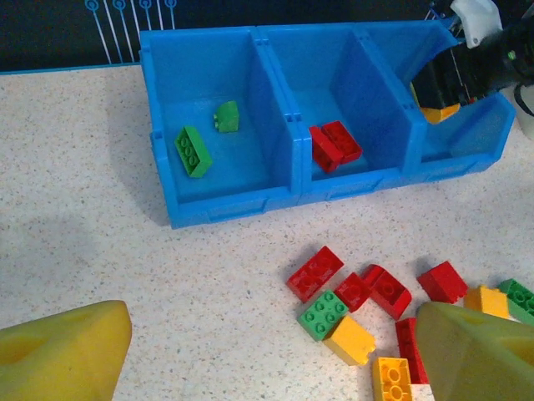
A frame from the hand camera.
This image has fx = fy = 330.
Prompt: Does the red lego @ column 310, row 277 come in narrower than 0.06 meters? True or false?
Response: True

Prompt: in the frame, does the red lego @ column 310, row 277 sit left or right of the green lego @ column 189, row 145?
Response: Right

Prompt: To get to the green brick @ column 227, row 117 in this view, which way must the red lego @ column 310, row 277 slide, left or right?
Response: Left

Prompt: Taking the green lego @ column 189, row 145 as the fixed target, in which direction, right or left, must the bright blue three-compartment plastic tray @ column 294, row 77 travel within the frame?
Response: Left

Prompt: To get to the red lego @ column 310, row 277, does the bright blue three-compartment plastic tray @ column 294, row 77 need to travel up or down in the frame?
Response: Down

